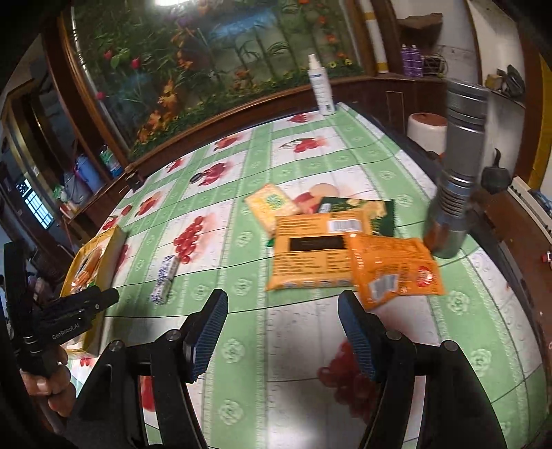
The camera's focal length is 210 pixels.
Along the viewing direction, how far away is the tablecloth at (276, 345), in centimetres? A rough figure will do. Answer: 16
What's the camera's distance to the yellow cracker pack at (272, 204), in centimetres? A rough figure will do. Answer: 25
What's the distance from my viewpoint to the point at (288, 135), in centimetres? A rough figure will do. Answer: 45
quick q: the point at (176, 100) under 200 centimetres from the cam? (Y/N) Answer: Y
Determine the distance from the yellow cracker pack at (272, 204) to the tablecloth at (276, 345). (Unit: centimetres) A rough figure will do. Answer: 16
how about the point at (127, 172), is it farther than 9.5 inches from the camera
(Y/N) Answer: Y
